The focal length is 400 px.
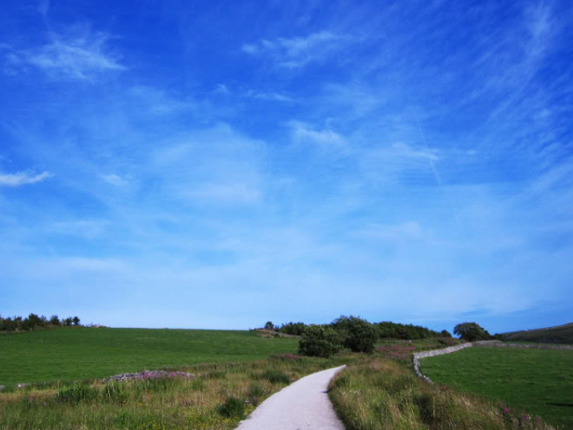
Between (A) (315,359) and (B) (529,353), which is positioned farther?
(B) (529,353)

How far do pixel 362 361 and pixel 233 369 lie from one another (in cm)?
2259

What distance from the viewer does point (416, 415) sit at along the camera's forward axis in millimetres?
11502

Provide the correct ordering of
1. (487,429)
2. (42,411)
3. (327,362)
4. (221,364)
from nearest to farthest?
1. (487,429)
2. (42,411)
3. (221,364)
4. (327,362)

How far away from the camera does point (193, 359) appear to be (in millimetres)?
52347

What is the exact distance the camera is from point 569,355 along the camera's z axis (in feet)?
196

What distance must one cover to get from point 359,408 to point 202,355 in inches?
1982

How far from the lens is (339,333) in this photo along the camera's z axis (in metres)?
68.2

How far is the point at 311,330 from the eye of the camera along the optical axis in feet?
199

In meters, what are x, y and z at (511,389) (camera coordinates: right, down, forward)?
(14.21, 11.14, 25.62)

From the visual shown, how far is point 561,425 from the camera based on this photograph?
1567cm

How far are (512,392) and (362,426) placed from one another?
18.3 m

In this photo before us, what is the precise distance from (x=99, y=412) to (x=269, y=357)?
40.5m

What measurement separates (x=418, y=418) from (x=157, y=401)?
9.49 m

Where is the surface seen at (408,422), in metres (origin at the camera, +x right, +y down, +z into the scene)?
(3.02, 5.18, 10.01)

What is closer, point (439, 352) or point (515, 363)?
point (515, 363)

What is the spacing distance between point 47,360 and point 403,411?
4682 cm

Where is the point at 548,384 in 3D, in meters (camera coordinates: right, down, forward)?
(18.16, 11.81, 28.06)

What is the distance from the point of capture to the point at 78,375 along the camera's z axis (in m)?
35.3

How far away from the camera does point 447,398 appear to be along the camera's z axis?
12.2 meters

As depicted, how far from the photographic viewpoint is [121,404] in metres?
14.8

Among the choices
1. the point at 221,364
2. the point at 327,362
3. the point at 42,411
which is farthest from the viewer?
the point at 327,362

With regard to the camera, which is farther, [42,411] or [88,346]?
[88,346]
